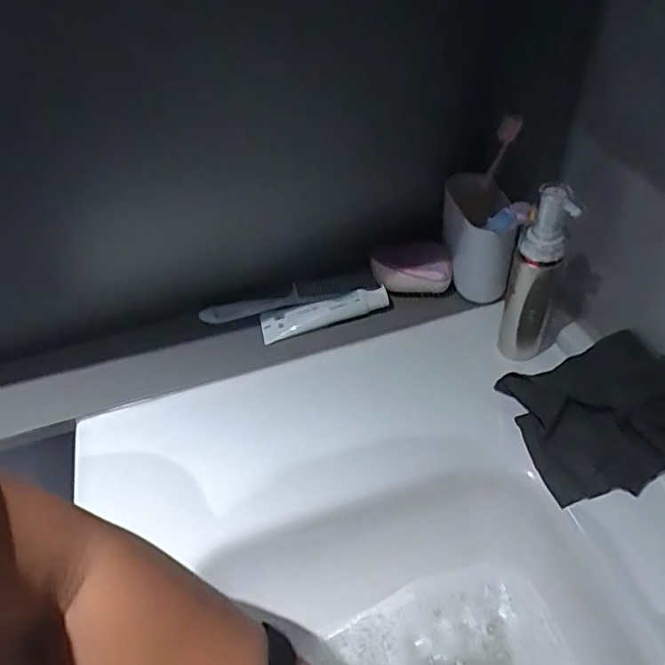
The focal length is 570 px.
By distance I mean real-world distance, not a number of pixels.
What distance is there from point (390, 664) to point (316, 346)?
0.295 meters

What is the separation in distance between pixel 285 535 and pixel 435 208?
35.8cm

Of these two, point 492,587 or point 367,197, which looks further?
point 367,197

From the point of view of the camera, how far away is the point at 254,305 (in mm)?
629

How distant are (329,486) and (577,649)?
235mm

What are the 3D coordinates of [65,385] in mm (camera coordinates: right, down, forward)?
(-275, 54, 585)

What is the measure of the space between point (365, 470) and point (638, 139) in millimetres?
351

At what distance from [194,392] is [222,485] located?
10.8 centimetres

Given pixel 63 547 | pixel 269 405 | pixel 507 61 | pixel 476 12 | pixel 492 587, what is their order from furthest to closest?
pixel 269 405 → pixel 492 587 → pixel 507 61 → pixel 476 12 → pixel 63 547

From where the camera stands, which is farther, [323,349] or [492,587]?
[323,349]

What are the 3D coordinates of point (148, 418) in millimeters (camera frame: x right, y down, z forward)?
(-178, 83, 551)

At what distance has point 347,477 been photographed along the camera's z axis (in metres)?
0.496

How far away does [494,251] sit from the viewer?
0.577 metres

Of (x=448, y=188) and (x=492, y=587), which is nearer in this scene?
(x=492, y=587)

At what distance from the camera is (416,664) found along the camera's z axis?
470 mm

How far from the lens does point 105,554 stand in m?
0.272

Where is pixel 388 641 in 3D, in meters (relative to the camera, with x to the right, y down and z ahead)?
(0.048, 0.261, 0.480)

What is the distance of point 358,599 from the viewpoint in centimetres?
49.3

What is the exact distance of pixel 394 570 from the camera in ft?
1.636

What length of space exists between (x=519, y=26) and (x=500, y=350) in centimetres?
28.5

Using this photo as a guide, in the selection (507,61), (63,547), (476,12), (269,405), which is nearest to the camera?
(63,547)

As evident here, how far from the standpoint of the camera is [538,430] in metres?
0.495

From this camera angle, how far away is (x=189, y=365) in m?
0.592
